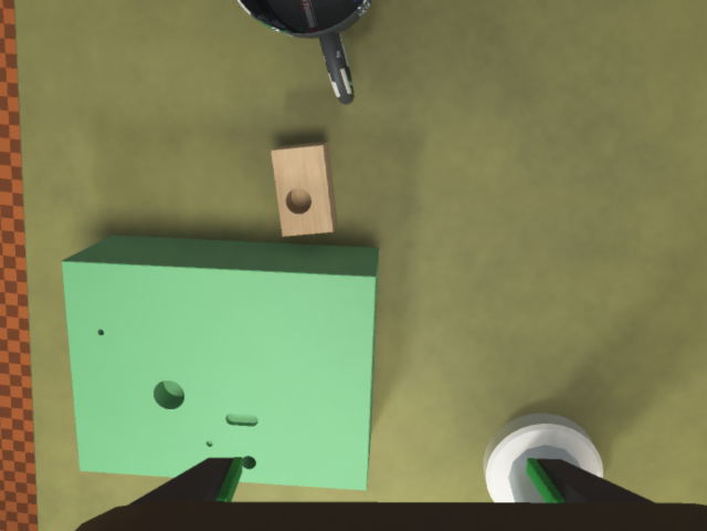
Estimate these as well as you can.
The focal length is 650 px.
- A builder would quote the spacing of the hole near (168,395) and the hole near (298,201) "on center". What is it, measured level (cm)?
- 15 centimetres
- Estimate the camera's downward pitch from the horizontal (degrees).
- 75°
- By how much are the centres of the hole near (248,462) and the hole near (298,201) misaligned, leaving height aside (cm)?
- 18 centimetres
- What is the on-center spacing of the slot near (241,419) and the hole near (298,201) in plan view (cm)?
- 15 centimetres
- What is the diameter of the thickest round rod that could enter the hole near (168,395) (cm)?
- 2 centimetres
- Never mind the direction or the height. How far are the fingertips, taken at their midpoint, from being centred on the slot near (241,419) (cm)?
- 16 centimetres
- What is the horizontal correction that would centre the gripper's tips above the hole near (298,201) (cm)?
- 7 centimetres
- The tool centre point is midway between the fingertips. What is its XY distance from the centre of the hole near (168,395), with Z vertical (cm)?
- 19 centimetres
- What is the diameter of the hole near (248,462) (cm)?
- 1 centimetre
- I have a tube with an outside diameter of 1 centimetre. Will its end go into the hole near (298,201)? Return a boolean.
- True
